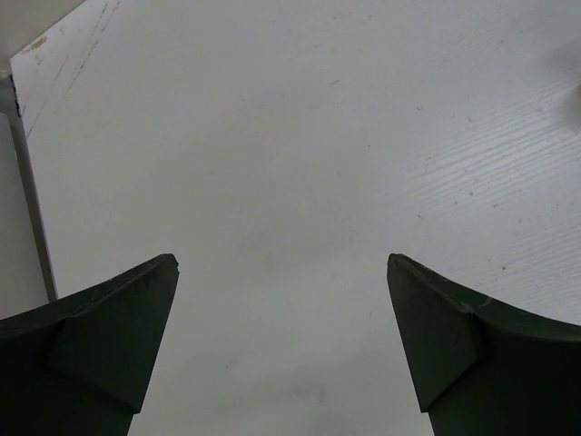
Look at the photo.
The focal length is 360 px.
Pick the nearer of point (521, 116) and point (409, 313). Looks like point (409, 313).
what's the real distance point (342, 352) to the grey rail at (32, 200) Around 44.9 centimeters.
How far does the grey rail at (32, 200) lie from the point of view of this shot? Somewhere near 47.1 centimeters.
